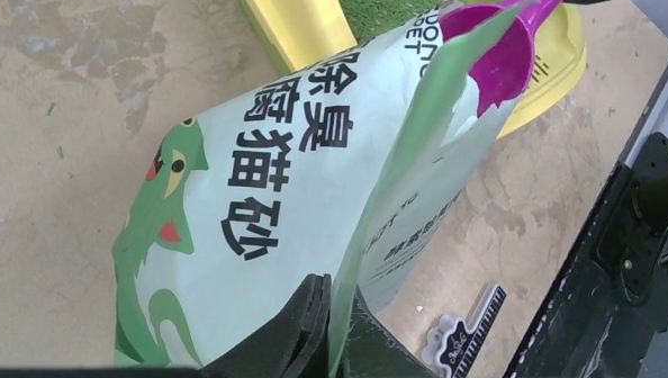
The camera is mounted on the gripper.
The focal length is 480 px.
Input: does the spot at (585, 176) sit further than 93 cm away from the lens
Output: No.
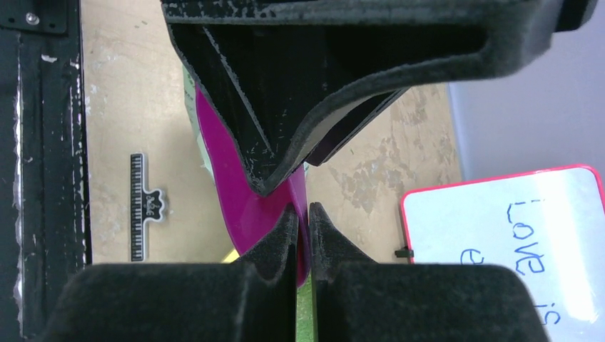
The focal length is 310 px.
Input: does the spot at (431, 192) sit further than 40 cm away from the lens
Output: Yes.
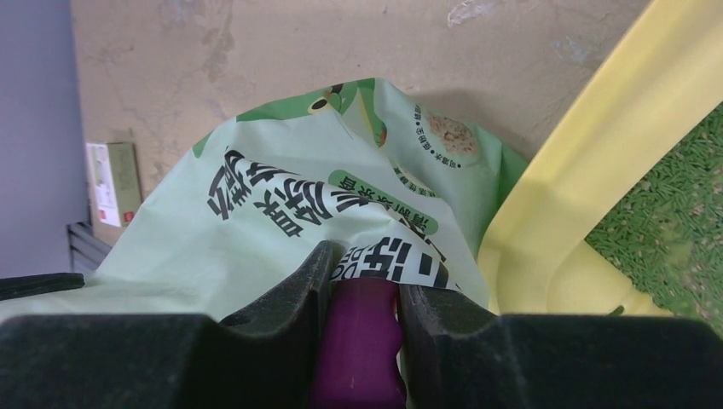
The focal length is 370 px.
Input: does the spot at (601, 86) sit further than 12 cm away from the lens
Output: Yes.
